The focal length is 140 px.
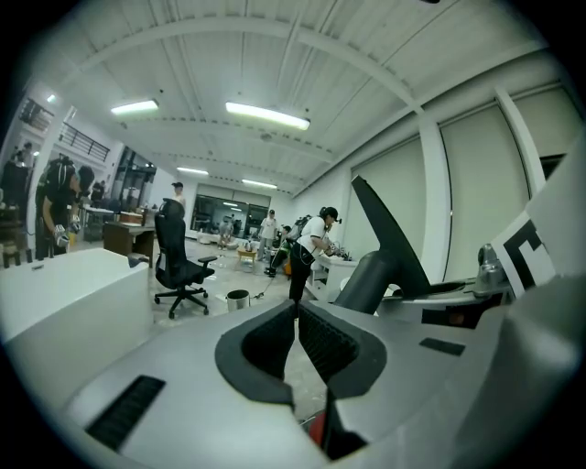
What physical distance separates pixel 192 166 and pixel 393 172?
5.43m

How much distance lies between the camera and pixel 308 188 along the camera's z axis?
4678mm

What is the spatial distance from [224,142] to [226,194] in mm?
2290

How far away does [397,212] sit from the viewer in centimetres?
156.3

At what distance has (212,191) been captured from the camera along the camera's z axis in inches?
181.68

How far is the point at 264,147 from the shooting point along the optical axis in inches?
116.84

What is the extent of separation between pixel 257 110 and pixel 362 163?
204.0cm

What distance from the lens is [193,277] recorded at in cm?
113.2

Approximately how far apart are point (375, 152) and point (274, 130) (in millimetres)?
1886

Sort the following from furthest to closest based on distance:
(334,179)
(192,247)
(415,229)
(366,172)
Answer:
(192,247)
(334,179)
(366,172)
(415,229)

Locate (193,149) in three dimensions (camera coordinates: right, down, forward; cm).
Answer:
(-287.1, -230.9, 302.9)

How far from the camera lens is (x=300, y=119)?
1563 mm

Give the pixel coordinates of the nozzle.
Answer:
(385, 239)

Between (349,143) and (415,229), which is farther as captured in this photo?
(349,143)

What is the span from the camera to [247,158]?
3.58 meters

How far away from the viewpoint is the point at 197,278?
1178 millimetres

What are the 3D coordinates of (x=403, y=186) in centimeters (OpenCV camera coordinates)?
(142.0, -60.0, 151.3)

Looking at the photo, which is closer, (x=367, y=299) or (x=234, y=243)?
(x=367, y=299)
